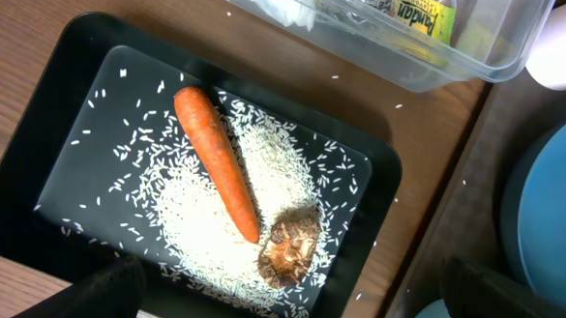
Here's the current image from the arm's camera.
Q: Estimate depth: the point at (x=489, y=42).
A: 0.135 m B: 0.223 m
A: B
Q: Guess how far the orange carrot seen at (x=219, y=160) is from the lens.
A: 0.141 m B: 0.248 m
A: B
Q: Camera distance of the shallow black rectangular tray seen at (x=69, y=131)?
A: 0.263 m B: 0.175 m
A: A
Q: How far is the shallow black rectangular tray seen at (x=69, y=131) from the orange carrot seen at (x=219, y=160)?
A: 0.034 m B: 0.129 m C: 0.066 m D: 0.253 m
A: B
Q: How far is the point at (x=99, y=134) from where the picture was taken?
A: 0.265 m B: 0.511 m
A: A
Q: distance from camera to the point at (x=163, y=115)?
A: 0.383 m B: 0.268 m
A: B
Q: how far the point at (x=489, y=42) from the point at (x=99, y=134)
A: 0.313 m B: 0.468 m
A: A
Q: The point at (x=343, y=307): more than 0.2 m from the lens or not?
A: Yes B: No
A: A
